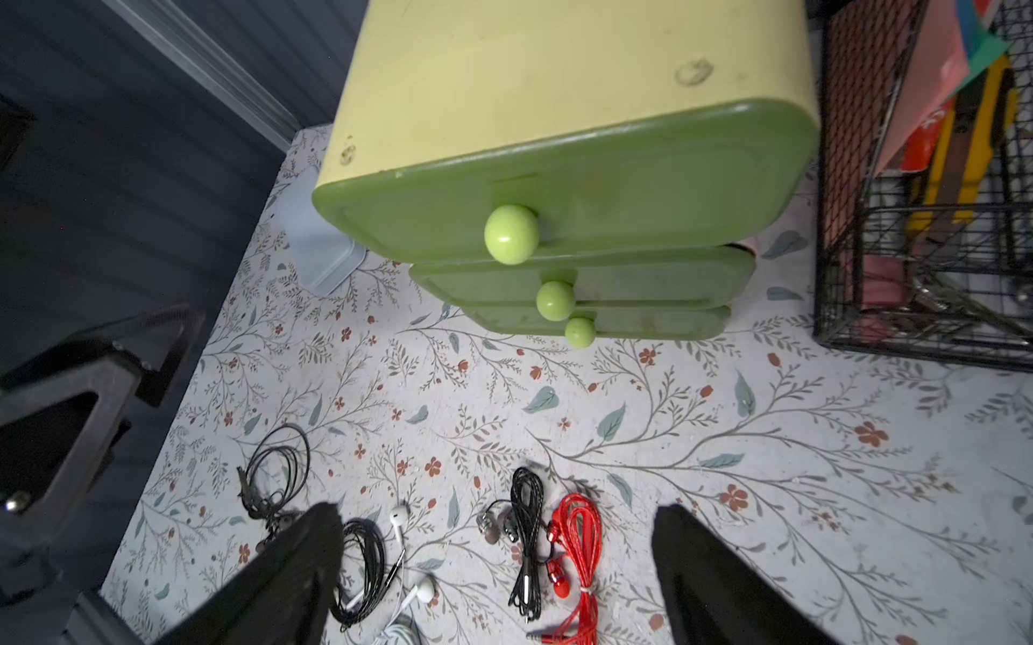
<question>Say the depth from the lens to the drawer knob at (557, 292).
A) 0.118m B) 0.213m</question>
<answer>B</answer>
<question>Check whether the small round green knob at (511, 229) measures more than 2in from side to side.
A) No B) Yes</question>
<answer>A</answer>
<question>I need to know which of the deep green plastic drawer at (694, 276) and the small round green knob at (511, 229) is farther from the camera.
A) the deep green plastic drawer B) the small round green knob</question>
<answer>A</answer>
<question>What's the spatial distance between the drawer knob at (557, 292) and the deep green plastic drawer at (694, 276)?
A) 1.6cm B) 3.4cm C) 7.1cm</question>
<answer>C</answer>
